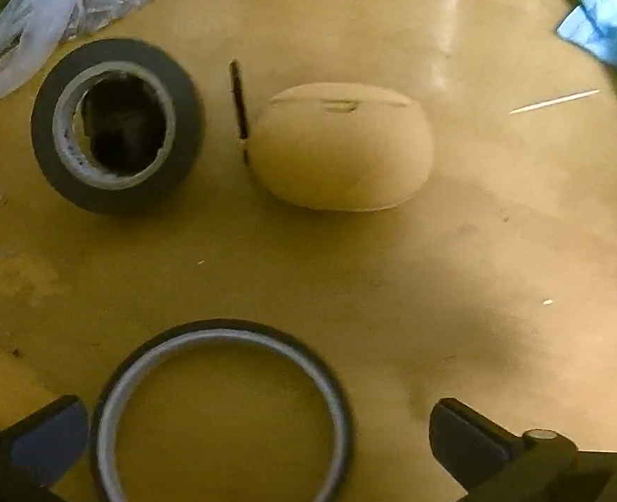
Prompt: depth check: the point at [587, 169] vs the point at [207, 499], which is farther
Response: the point at [587, 169]

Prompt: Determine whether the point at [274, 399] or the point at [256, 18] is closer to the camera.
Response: the point at [274, 399]

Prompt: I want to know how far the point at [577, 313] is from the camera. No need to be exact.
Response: about 7 inches

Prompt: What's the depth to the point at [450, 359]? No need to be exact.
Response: about 7 inches

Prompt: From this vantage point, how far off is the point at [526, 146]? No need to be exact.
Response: about 9 inches

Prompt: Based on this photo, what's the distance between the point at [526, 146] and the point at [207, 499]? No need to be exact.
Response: about 8 inches

